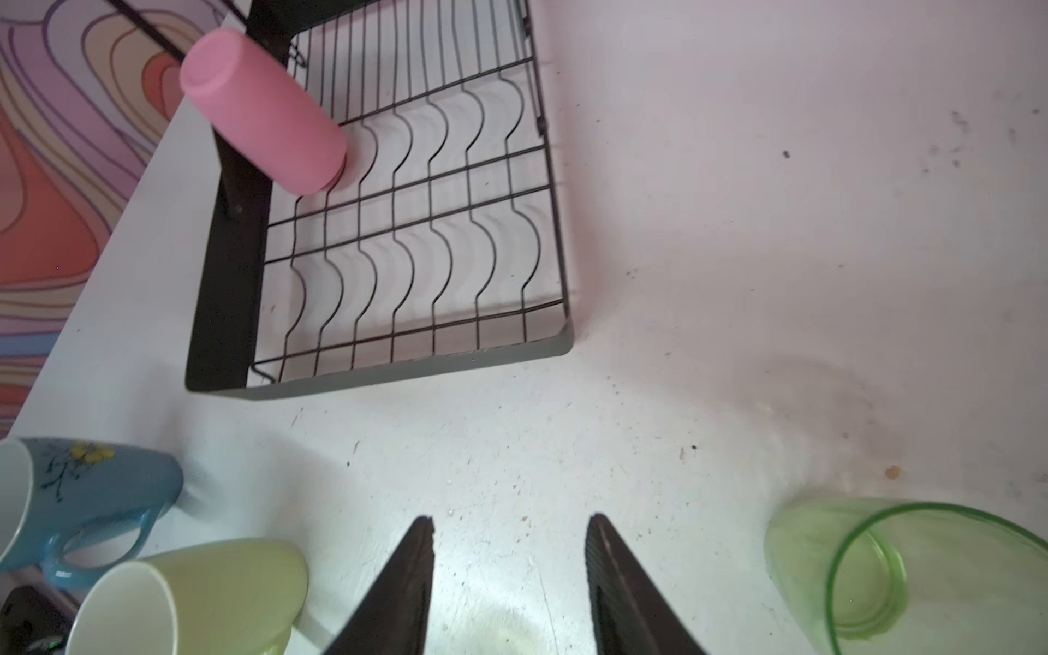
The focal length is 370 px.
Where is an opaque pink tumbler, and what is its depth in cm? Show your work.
Location: (263, 111)
Edge pixels: (231, 144), (296, 81)
Apparent size = √((296 - 231)² + (144 - 81)²) = 91 px
Physical size ≈ 7.1 cm
Distance = focal length × physical size / apparent size = 370 × 7.1 / 91 = 28.9 cm
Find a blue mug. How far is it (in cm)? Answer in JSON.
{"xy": [85, 493], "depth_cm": 26.8}
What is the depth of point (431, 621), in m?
0.26
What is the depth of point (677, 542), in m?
0.23
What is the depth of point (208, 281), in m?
0.30
